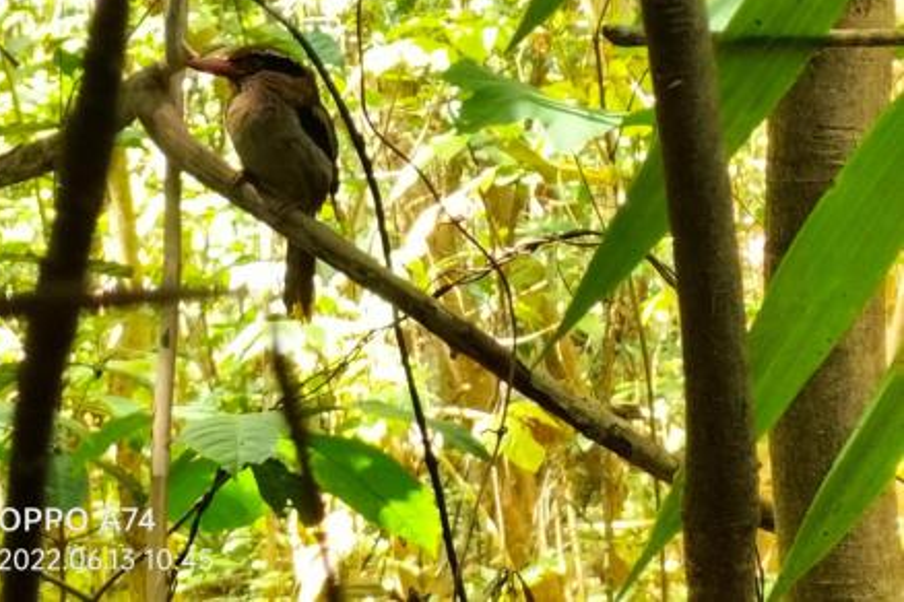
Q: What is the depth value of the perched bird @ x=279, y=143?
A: The camera is separated from the perched bird @ x=279, y=143 by 168.3 cm.
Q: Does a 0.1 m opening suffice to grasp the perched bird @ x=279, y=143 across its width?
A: yes
